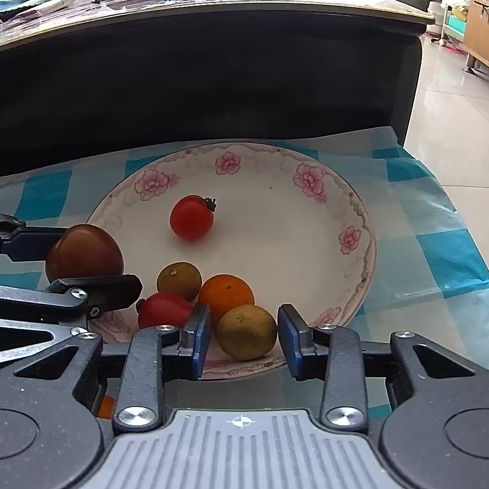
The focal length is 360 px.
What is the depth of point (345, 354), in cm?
8.2
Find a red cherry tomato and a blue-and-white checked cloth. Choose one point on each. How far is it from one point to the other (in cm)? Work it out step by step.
Red cherry tomato: at (192, 217), depth ≈ 22.7 cm
Blue-and-white checked cloth: at (434, 262), depth ≈ 21.8 cm
Gap across the image ≈ 16.6 cm
Depth gap = 22.7 − 21.8 = 0.9 cm
Distance = √(gap across the image² + depth gap²) = √(16.6² + 0.9²) = 16.6 cm
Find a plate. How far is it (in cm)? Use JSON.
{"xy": [290, 224], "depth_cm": 24.0}
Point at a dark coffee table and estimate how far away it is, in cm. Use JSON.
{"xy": [146, 80], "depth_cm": 27.1}
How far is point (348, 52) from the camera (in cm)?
25.3
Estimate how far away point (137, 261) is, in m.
0.23
